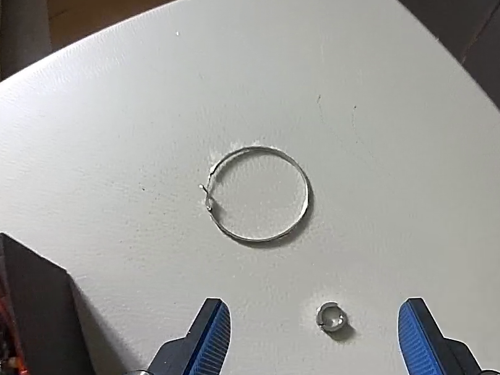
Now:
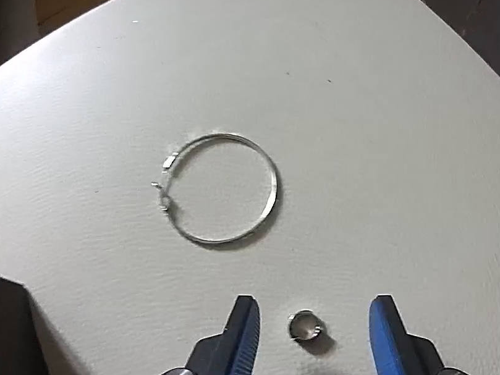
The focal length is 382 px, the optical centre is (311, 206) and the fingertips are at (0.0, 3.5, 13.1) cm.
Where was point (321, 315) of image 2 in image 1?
[344, 307]
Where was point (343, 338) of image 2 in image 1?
[362, 328]
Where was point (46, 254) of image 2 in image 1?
[87, 244]
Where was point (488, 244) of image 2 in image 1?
[489, 256]
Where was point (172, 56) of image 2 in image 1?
[211, 72]
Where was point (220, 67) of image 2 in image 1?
[257, 86]
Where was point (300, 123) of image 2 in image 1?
[330, 142]
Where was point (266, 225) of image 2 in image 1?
[298, 228]
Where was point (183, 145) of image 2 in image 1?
[226, 154]
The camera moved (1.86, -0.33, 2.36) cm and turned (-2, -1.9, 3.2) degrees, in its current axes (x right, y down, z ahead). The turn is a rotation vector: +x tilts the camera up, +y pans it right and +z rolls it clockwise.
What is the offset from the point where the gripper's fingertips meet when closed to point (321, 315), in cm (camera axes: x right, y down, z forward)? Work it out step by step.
In image 1: (344, 307)
Lens distortion: small
Corrected for the turn = (344, 307) rotated by (2, 1.9, -3.2) degrees = (362, 291)
Shift in x = 362 - 321 = 41 px
Pixels from centre = 362 - 311 = 51 px
Depth = (focal length × move right - pixels from centre × move ahead) / shift = (382 × 1.86 - 51 × 2.36) / 41 = (710.52 - 120.36) / 41 = 590.16 / 41 = 14.4 cm
Right of the camera = (x - centre x) × depth / focal length = (321 - 311) × 14.4 / 382 = 0.4 cm
Down from the camera = (y - centre y) × depth / focal length = (315 - 206) × 14.4 / 382 = 4.1 cm
From the fingertips = (right, down, depth) - fingertips = (0.4, 4.1, 14.4) - (0.0, 3.5, 13.1) = (0.4, 0.6, 1.3) cm
Would closing now pinch that exact spot? maybe
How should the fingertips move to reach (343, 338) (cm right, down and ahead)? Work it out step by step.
In image 1: (362, 328)
Lens distortion: small
Corrected for the turn = (362, 328) rotated by (2, 1.9, -3.2) degrees = (381, 311)
Shift in x = 381 - 343 = 38 px
Pixels from centre = 381 - 311 = 70 px
Depth = (focal length × move right - pixels from centre × move ahead) / shift = (382 × 1.86 - 70 × 2.36) / 38 = (710.52 - 165.2) / 38 = 545.32 / 38 = 14.4 cm
Right of the camera ≈ 1.2 cm
Down from the camera ≈ 5.2 cm
From the fingertips = (right, down, depth) - fingertips = (1.2, 5.2, 14.4) - (0.0, 3.5, 13.1) = (1.2, 1.7, 1.3) cm
Would closing now pinch that exact spot? no
